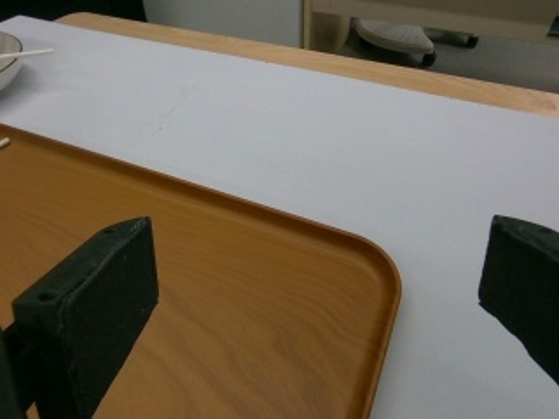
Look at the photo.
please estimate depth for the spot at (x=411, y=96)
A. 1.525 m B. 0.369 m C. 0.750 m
B
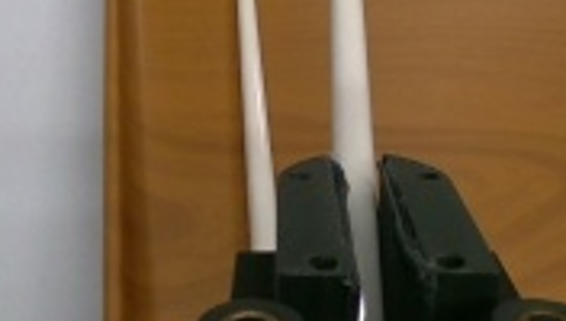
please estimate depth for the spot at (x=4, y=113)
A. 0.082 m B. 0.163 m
B
